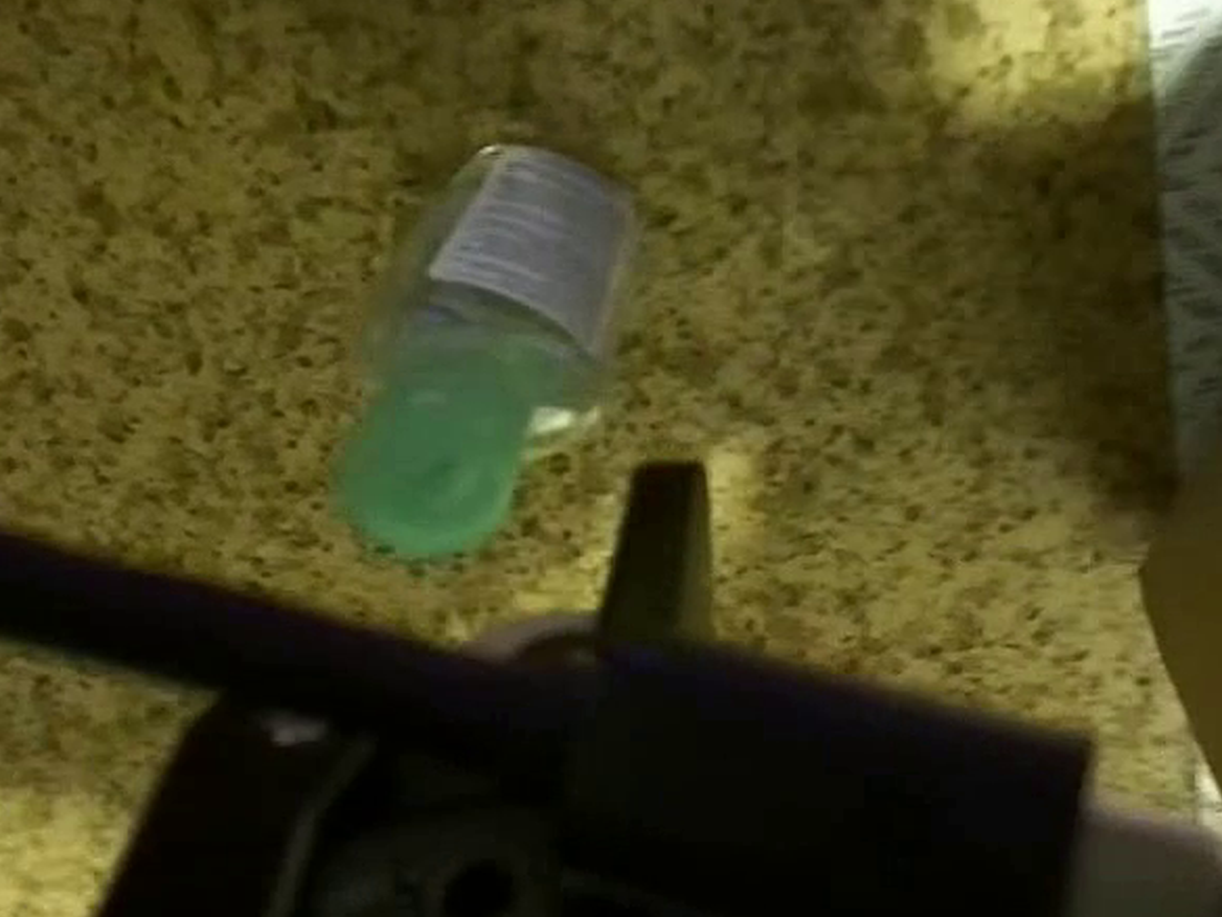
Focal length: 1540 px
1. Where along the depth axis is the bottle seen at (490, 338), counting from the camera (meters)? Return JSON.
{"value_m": 0.224}
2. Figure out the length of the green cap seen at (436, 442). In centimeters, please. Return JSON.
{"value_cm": 3.3}
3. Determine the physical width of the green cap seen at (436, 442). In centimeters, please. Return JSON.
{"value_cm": 2.3}
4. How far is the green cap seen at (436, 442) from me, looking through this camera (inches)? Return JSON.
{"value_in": 8.1}
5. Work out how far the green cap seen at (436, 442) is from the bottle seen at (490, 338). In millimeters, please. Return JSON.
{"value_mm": 23}
